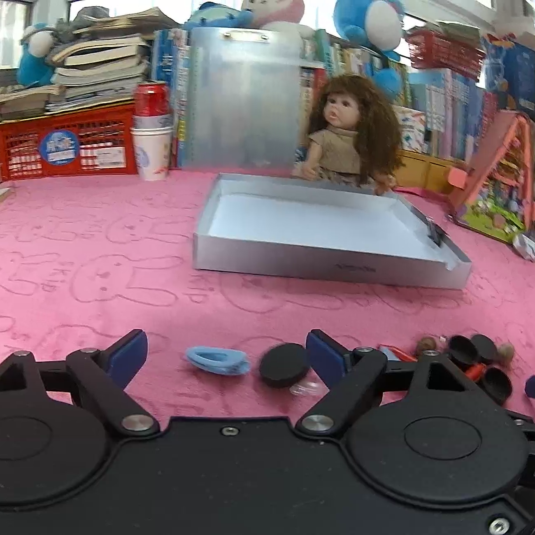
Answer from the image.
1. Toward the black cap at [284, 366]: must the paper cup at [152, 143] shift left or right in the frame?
right
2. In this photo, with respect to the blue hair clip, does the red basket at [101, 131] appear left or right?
left
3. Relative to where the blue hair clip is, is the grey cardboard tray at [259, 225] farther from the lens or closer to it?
farther
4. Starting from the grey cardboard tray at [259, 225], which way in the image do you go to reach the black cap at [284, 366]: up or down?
down
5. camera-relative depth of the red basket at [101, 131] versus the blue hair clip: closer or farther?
farther
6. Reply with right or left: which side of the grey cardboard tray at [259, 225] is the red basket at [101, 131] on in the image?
left
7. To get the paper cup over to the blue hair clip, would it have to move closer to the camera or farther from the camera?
closer
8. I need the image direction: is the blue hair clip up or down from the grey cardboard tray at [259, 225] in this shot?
down
